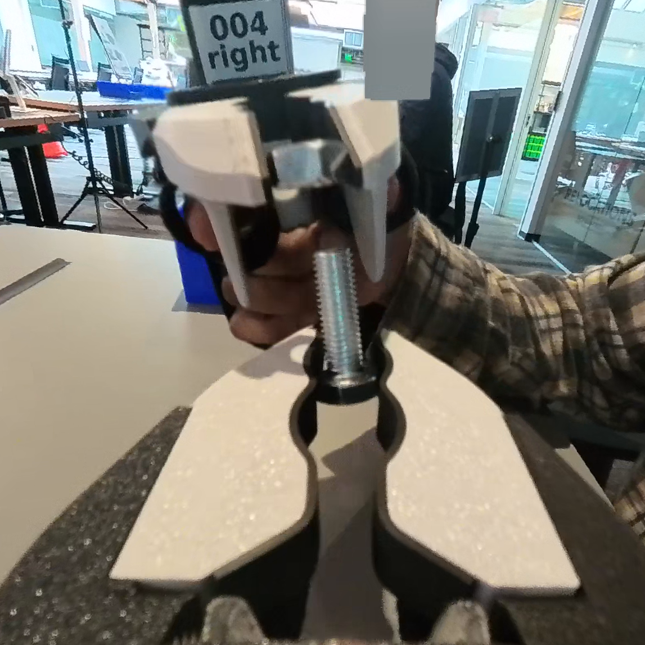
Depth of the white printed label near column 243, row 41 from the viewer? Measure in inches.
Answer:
roughly 8.4 inches
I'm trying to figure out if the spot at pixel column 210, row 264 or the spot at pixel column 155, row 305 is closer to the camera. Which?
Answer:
the spot at pixel column 210, row 264
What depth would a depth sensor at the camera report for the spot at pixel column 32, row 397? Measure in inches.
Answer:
roughly 14.9 inches
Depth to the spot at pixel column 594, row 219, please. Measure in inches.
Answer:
roughly 142.9 inches
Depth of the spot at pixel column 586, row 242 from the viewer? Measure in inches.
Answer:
roughly 144.0 inches
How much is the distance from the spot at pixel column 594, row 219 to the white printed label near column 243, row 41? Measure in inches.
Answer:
roughly 163.2 inches
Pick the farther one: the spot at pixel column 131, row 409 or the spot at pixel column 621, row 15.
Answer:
the spot at pixel column 621, row 15
